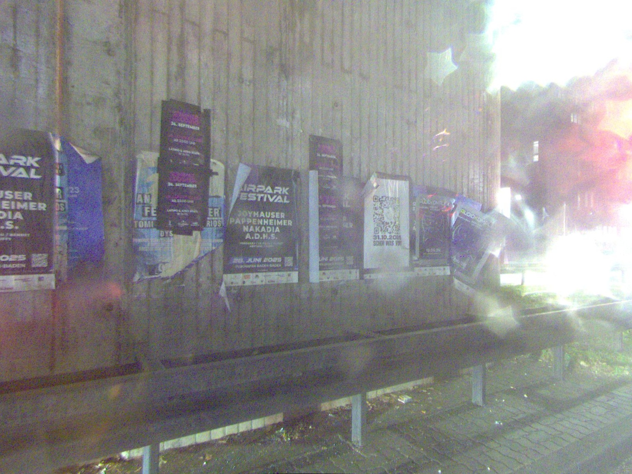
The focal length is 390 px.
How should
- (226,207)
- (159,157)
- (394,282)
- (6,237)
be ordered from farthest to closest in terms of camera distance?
(394,282) → (226,207) → (159,157) → (6,237)

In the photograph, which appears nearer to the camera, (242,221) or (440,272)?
(242,221)

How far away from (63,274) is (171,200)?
73 cm

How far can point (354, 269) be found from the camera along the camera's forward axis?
3.35 m

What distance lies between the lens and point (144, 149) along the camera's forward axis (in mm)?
2414

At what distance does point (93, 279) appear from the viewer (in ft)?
7.48

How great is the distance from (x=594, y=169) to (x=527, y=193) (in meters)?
12.0

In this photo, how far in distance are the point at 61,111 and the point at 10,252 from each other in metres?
0.81

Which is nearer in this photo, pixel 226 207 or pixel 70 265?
pixel 70 265

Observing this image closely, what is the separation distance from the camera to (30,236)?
2077 mm

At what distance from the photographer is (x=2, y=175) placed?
6.67 feet

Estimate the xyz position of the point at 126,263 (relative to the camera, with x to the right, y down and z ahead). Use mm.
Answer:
(-1162, 154, 2361)

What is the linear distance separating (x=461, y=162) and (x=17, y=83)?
3.77 metres

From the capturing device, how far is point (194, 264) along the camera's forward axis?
2568 millimetres

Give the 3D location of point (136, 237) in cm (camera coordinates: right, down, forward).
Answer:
(-111, 0, 238)

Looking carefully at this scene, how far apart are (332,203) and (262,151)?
0.72 meters

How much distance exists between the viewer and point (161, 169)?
96.8 inches

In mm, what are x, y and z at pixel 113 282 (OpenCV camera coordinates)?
(-1233, 265, 2340)

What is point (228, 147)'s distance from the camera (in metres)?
2.70

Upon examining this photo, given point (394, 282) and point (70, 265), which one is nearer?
point (70, 265)

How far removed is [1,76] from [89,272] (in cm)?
109

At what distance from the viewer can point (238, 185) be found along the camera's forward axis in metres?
2.76

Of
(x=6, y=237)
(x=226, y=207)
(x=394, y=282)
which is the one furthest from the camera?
(x=394, y=282)
